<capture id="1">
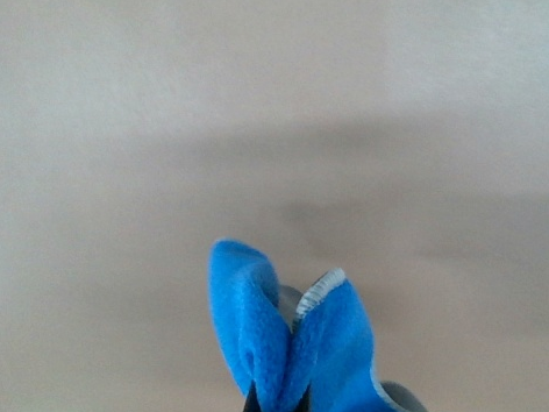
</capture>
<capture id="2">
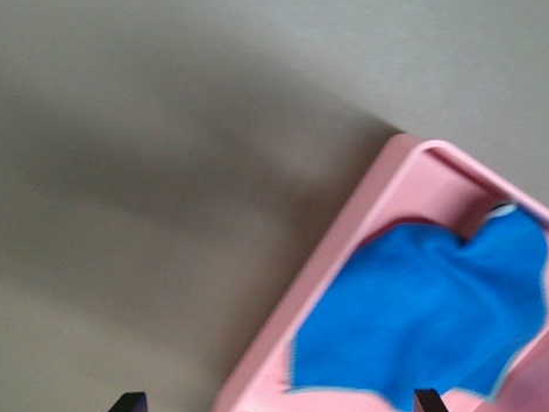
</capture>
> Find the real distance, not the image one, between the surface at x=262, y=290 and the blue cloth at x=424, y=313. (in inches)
Roughly 5.5 inches
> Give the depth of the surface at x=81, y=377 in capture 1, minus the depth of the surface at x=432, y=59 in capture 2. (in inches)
11.5 inches
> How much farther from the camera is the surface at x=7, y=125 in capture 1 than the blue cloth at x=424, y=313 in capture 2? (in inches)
6.9 inches
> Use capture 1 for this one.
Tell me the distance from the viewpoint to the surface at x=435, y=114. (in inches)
Roughly 15.2 inches
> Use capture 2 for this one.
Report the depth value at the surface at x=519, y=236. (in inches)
Roughly 12.6 inches
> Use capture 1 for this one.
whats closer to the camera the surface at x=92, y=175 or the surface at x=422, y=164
The surface at x=422, y=164
